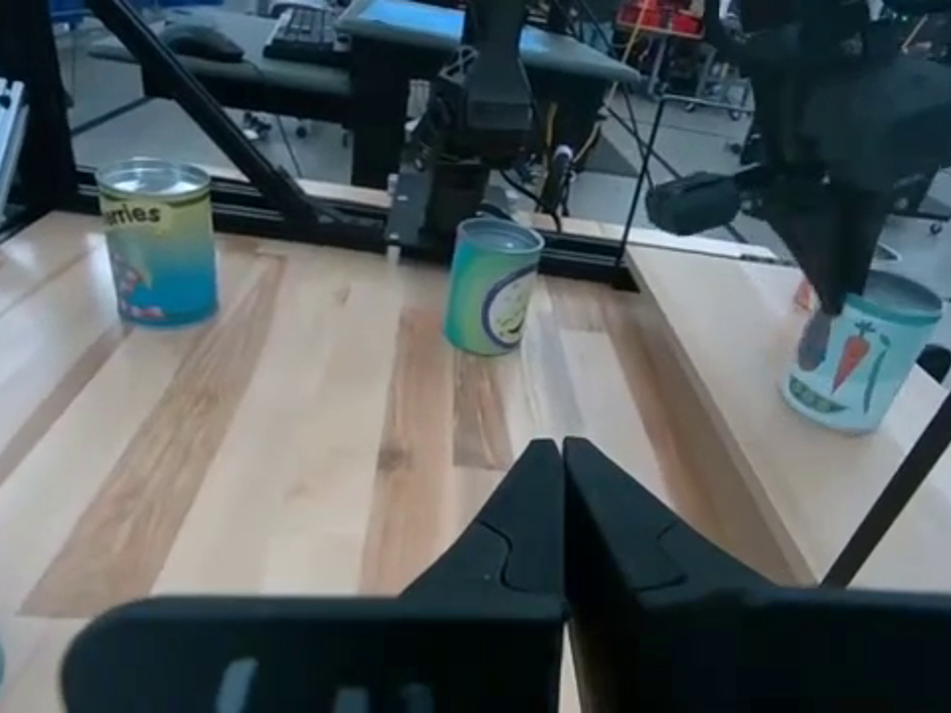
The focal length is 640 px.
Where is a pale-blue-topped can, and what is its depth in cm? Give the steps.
Location: (862, 345)
Opposite edges: (816, 420), (899, 276)
Size in pixels = √((899 − 816)² + (420 − 276)²) = 166 px
Real size ≈ 9.7 cm
Depth = focal length × real size ÷ size in pixels = 640 × 9.7 ÷ 166 = 37.4 cm
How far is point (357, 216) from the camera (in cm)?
64.7
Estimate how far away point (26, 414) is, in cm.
35.7
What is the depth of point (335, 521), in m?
0.328
